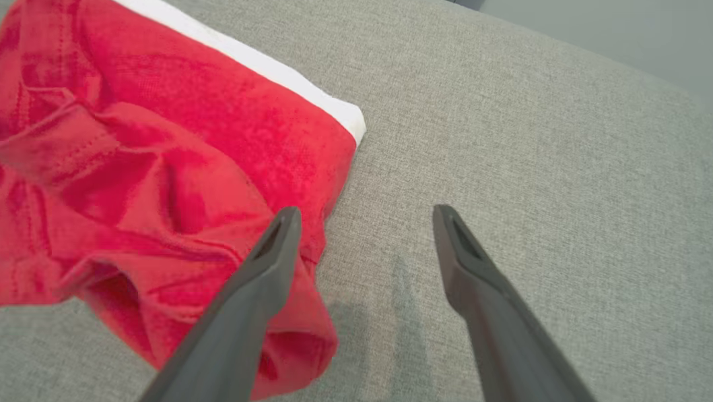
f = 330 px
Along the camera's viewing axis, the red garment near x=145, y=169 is 13 centimeters out.
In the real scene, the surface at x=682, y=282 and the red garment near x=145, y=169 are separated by 30 centimeters, point to point.
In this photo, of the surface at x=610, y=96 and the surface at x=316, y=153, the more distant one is the surface at x=610, y=96.
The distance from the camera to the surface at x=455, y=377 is 17 centimeters.
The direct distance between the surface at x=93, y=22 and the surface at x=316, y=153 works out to 11 centimeters.
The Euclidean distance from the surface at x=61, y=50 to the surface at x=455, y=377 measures 23 centimeters.
